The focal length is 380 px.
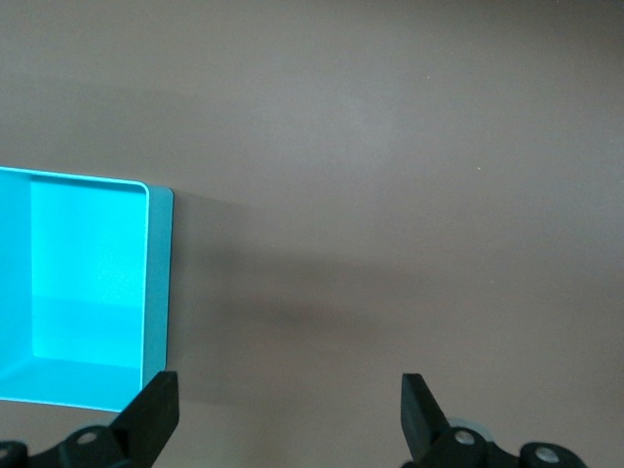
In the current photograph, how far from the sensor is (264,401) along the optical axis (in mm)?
623

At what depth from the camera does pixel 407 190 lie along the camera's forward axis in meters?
0.57

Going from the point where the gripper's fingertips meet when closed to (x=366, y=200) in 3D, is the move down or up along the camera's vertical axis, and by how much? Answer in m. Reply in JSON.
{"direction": "up", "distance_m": 0.119}

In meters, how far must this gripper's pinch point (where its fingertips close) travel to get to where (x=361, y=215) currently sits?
0.43

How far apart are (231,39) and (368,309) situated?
452 millimetres

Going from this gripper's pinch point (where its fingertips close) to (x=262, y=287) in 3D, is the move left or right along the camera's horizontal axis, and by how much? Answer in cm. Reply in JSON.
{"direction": "left", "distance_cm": 7.2}

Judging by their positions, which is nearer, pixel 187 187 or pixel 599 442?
pixel 187 187

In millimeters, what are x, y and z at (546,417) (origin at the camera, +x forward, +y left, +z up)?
(613, -379, -294)

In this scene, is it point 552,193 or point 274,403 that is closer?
point 552,193

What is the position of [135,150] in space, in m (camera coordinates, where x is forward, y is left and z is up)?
(0.569, 0.273, 0.133)

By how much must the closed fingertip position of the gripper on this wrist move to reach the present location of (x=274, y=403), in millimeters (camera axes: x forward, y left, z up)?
(458, 57, -211)

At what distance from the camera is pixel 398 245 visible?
0.58 metres

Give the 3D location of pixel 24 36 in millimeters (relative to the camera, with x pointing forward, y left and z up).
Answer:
(550, 424, 295)

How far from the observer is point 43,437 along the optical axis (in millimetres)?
643

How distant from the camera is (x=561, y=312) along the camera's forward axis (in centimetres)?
58.8

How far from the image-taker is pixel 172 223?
0.58 meters

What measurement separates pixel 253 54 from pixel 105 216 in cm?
33.5

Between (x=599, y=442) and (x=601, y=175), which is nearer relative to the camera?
(x=601, y=175)

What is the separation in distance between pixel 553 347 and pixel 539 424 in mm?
134

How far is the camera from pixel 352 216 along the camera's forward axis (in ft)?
1.89

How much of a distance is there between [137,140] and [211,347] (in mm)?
342

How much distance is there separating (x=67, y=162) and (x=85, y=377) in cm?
33.3

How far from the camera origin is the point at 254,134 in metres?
0.56

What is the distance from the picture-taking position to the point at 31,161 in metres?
0.58

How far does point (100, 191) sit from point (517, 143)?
2.075 ft
